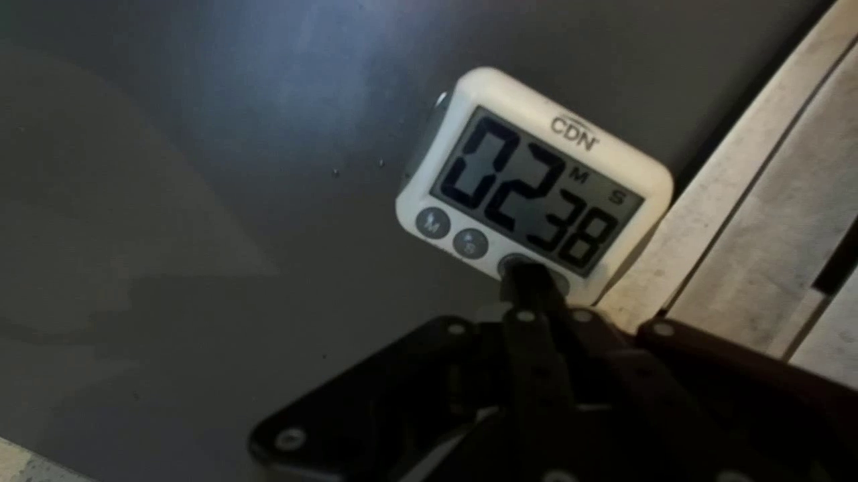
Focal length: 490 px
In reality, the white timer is 8.0cm wide.
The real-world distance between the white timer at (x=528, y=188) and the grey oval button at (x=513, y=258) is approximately 2.4cm.
